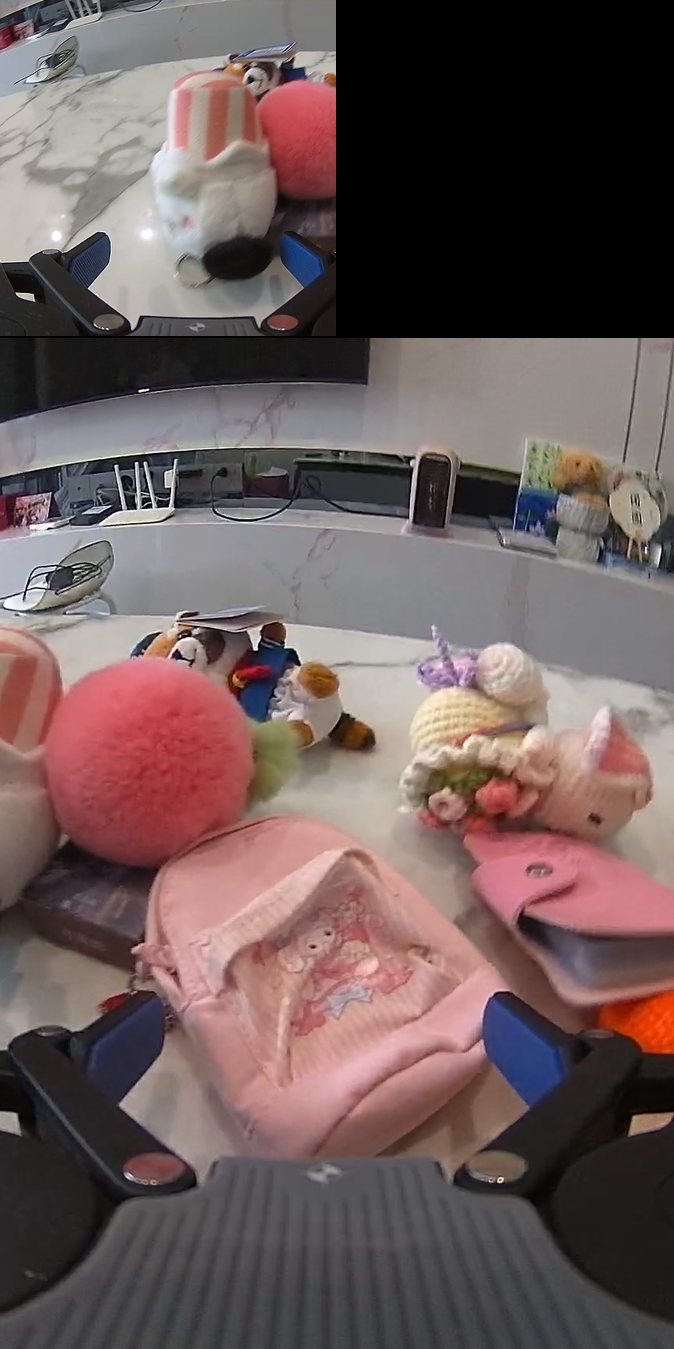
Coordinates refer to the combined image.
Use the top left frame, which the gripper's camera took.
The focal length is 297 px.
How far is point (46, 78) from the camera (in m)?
1.133
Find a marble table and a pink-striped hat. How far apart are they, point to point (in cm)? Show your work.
Marble table: at (36, 154), depth ≈ 31.6 cm
Pink-striped hat: at (213, 113), depth ≈ 14.9 cm
Offset across the image ≈ 19.9 cm
Depth offset = 31.6 - 14.9 = 16.7 cm
Straight-line distance = √(offset across the image² + depth offset²) = √(19.9² + 16.7²) = 26.0 cm
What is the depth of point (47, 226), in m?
0.232
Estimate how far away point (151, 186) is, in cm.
25.1
